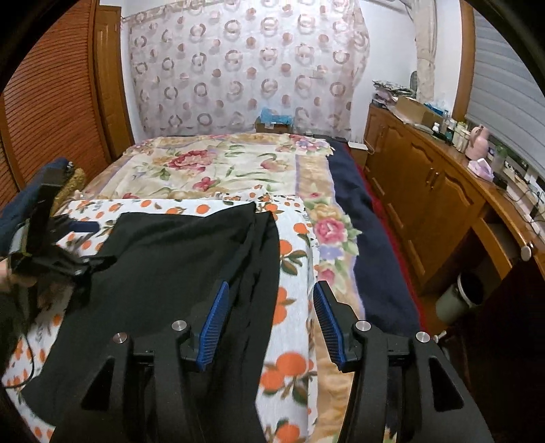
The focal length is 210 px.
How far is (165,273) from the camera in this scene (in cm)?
20.6

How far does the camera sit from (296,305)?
0.670 feet

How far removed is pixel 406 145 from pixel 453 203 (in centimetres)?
58.3

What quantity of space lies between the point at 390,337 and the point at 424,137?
1.369 meters

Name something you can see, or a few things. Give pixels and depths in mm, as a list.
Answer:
- patterned curtain [245,68]: 1462 mm
- garment [170,258]: 220 mm
- dark blue blanket [368,245]: 628 mm
- floral bedspread [221,163]: 980 mm

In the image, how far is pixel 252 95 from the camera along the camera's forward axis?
1657 millimetres

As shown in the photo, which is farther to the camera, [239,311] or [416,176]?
[416,176]

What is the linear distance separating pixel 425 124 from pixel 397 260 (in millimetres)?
1117

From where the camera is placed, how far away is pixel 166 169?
3.096 ft

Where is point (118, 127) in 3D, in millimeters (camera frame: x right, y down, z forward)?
(-1615, -1125, 1577)

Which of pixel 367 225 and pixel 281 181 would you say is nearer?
pixel 367 225

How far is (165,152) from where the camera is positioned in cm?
110.8

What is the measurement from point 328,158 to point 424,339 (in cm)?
110.9

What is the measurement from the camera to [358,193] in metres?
0.810

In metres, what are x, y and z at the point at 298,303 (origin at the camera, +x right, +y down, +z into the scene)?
(0.026, 0.069, 0.206)

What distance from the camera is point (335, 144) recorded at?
1.222 m

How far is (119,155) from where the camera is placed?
3.822 feet

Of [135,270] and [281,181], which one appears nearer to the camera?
[135,270]
